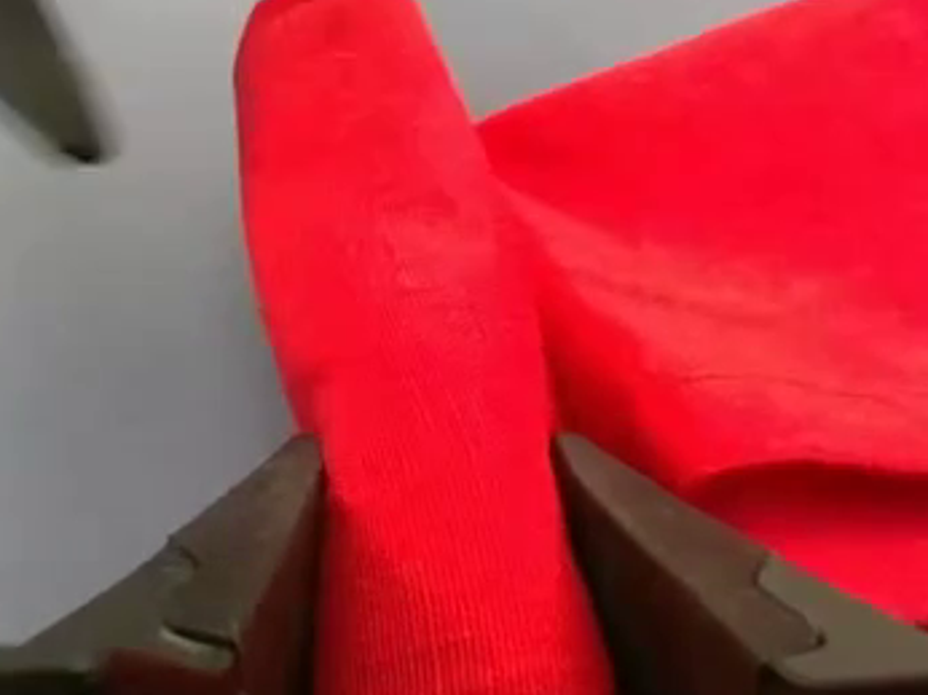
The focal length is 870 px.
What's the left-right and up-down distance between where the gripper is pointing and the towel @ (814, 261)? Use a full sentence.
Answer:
To center the towel @ (814, 261) on the tool axis, the gripper moves 2.2 in right and 0.7 in up.
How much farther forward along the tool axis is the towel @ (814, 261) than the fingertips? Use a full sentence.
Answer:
Ignoring sideways offset, the towel @ (814, 261) is ahead of the fingertips along the gripper's axis by 1.0 in.
